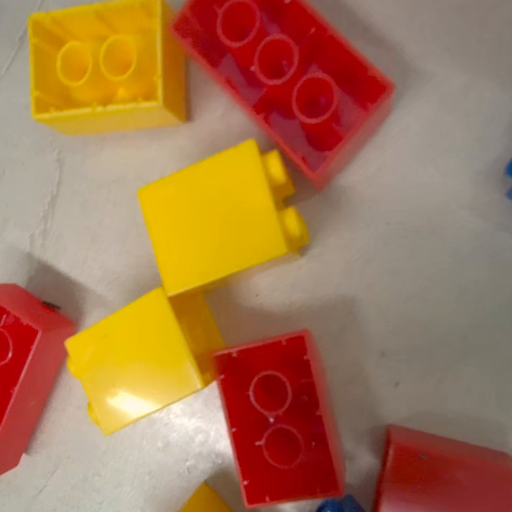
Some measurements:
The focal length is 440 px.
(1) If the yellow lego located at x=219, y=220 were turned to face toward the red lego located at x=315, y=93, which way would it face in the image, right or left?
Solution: right
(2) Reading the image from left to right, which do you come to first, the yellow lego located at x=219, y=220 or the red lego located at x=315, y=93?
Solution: the yellow lego
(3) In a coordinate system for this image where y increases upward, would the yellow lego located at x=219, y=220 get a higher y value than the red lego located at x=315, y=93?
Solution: no
